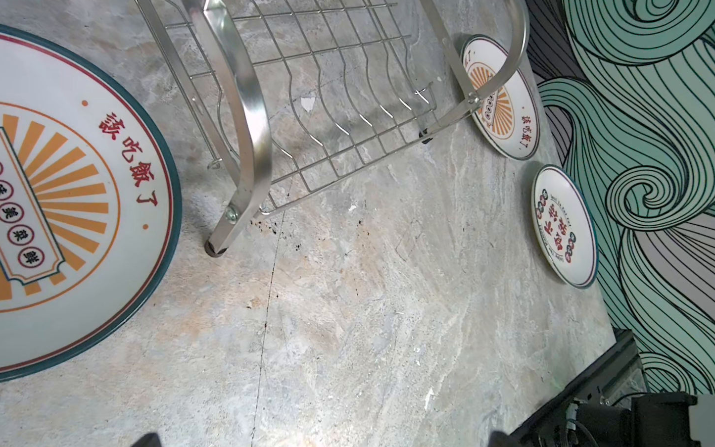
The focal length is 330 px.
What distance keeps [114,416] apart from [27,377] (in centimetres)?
5.3

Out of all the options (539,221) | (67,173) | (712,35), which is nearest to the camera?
(67,173)

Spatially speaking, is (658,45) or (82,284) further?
(658,45)

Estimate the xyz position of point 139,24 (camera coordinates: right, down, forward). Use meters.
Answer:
(-0.182, -0.152, 0.274)

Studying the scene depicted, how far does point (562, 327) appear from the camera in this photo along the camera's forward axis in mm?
546

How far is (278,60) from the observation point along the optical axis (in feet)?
1.146

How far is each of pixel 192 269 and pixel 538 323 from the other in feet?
1.588

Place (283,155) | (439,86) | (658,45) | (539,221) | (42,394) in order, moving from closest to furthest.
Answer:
(42,394) → (283,155) → (439,86) → (539,221) → (658,45)

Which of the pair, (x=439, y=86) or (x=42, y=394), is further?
(x=439, y=86)

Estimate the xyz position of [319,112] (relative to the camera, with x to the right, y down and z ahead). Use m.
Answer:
(-0.043, -0.108, 0.363)

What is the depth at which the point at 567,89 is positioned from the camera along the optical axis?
75.7cm

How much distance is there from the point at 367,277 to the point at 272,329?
11.4 cm

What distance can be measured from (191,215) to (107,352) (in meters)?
0.107

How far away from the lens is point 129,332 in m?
0.209

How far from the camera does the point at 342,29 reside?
42.2 cm

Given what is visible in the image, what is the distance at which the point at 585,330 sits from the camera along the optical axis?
0.589 m

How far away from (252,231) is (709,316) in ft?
2.566

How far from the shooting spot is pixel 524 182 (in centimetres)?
59.6

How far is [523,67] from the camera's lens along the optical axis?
0.703 meters

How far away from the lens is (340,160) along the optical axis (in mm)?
363

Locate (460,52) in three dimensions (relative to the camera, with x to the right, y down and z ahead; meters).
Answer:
(0.161, -0.253, 0.580)

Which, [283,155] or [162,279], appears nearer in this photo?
[162,279]
